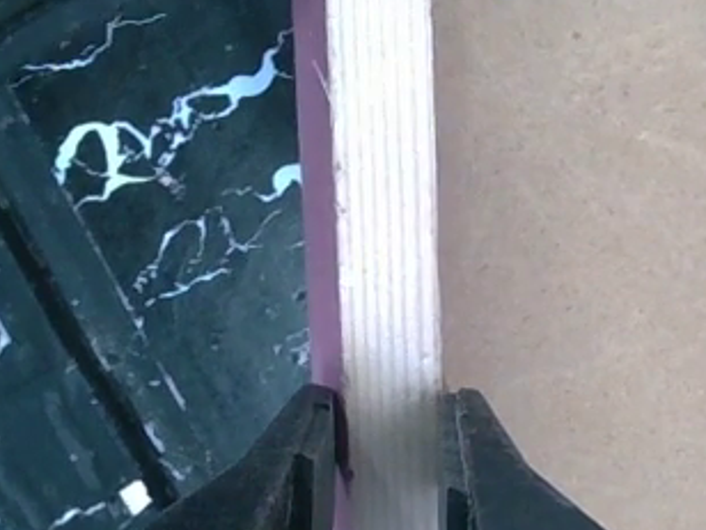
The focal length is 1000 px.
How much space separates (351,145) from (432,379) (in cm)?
3.7

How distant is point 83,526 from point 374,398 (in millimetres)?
263

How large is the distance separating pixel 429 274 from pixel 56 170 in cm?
24.6

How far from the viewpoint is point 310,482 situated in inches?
4.04

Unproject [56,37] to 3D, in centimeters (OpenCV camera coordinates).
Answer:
(-3.0, -2.3, 10.5)

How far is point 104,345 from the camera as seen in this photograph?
36.6 centimetres

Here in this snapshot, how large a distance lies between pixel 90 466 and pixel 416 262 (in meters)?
0.264

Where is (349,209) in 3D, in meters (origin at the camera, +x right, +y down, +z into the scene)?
(0.000, -0.008, 0.140)

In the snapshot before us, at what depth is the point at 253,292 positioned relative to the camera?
346mm

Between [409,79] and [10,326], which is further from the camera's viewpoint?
[10,326]

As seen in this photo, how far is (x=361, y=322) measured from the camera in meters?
0.144

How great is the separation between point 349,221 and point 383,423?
3.1 centimetres

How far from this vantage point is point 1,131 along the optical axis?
0.365m

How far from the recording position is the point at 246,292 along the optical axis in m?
0.347

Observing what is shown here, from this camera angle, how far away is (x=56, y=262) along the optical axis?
0.367m

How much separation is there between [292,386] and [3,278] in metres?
0.116

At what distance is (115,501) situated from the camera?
0.372 metres

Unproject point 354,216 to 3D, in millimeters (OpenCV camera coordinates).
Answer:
(1, -7, 141)

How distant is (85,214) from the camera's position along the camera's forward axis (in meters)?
0.358
